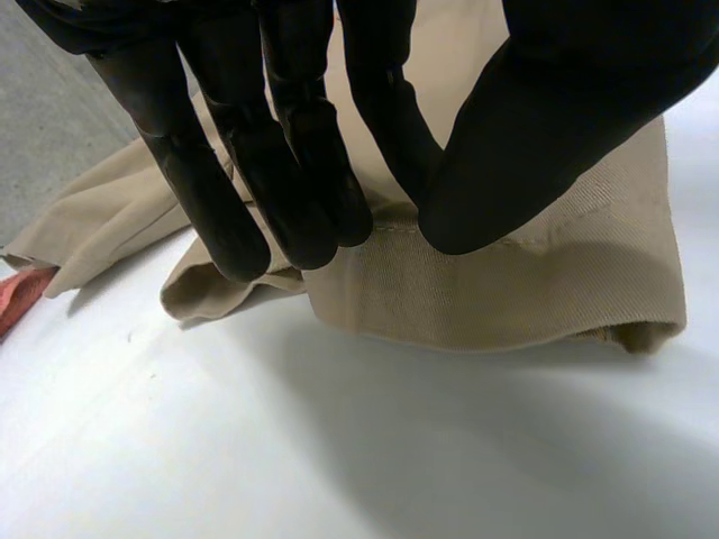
camera distance: the spot at pixel x=118, y=292 less than the spot at pixel x=200, y=465? Return a boolean. Answer: False
Estimate the camera's range to the spot at pixel x=109, y=402. Report lengths in millimetres. Roughly is fine. Answer: The depth is 202 millimetres.
Depth estimate for the spot at pixel x=12, y=189, please. Report lengths in millimetres. Roughly is fine. Answer: Depth: 596 millimetres.
Tell me if the spot at pixel x=173, y=474 is beyond 76 millimetres from the camera. Return a boolean. Answer: True
What is the depth value of the spot at pixel x=345, y=503? Report lengths in millimetres. Roughly is fine. Answer: About 120 millimetres from the camera.
Could you estimate how far the spot at pixel x=44, y=448 is from the camera? Report lengths in millimetres. Roughly is fine. Answer: 200 millimetres.
